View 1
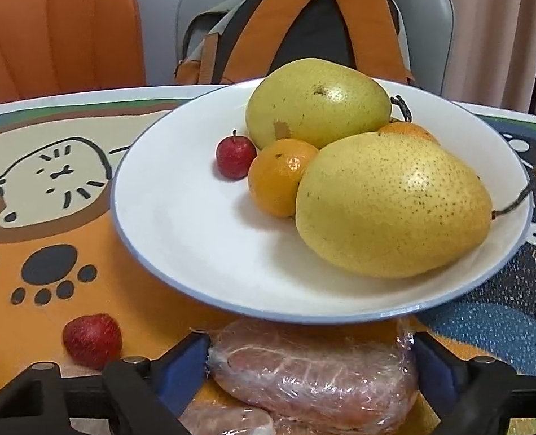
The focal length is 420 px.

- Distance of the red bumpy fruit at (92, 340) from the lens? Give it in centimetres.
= 15.0
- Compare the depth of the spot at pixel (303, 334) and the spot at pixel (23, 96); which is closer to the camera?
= spot at pixel (303, 334)
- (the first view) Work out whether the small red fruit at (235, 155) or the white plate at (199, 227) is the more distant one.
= small red fruit
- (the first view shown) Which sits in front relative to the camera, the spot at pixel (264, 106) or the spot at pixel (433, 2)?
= spot at pixel (264, 106)
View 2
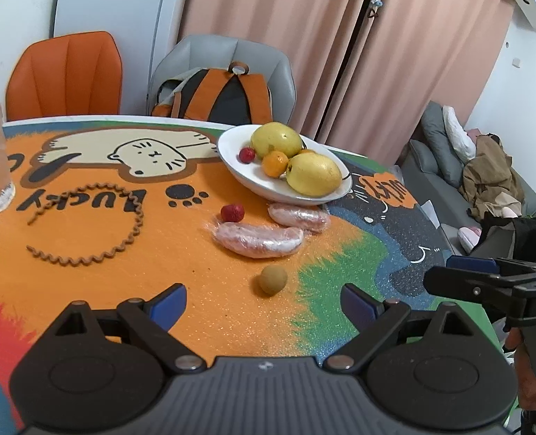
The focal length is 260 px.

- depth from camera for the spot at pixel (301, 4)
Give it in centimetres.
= 109.0
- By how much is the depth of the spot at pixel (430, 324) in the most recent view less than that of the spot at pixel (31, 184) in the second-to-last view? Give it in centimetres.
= 21.2
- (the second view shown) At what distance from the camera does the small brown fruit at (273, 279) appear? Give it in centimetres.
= 23.2
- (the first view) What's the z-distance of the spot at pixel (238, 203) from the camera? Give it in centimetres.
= 22.9
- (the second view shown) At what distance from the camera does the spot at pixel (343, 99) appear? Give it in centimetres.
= 154.3
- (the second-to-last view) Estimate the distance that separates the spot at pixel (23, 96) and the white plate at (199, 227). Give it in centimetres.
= 92.7
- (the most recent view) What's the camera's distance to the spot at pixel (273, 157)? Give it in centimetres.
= 36.0
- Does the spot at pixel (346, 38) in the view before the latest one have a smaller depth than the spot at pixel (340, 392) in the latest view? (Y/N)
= N
